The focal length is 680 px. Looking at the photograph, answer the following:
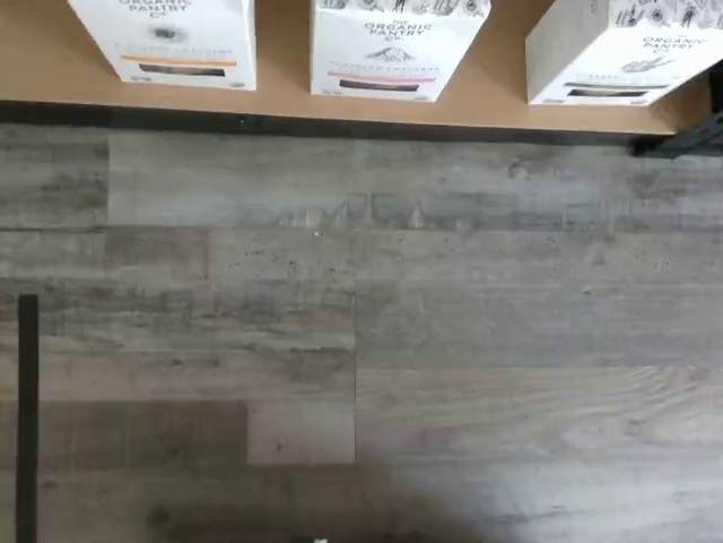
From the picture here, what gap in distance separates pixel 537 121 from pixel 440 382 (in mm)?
277

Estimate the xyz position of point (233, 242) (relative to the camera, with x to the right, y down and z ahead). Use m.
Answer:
(-0.140, -0.042, 0.691)

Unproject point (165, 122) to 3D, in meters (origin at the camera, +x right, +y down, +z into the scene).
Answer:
(-0.200, -0.156, 0.666)

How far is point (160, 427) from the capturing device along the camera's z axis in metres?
0.670

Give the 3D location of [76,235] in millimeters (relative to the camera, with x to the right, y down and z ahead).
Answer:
(-290, -47, 675)

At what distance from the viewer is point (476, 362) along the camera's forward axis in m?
0.707

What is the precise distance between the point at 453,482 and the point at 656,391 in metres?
0.238

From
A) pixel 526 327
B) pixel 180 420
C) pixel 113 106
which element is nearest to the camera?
pixel 113 106

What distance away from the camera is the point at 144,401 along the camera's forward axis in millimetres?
670

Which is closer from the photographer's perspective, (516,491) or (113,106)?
(113,106)

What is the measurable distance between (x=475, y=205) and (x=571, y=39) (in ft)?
0.699

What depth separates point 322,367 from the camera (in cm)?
69.0

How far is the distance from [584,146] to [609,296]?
0.164 m

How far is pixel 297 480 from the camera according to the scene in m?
0.679

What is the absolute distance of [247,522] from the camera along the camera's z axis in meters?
0.672

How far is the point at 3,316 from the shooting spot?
0.662m

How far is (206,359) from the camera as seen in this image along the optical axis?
0.679 metres

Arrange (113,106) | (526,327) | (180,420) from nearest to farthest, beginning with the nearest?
(113,106) < (180,420) < (526,327)

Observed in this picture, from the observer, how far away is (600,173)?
0.740 meters

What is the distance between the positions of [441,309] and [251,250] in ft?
0.672

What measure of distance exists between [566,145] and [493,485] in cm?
36.7

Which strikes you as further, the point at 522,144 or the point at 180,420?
the point at 522,144
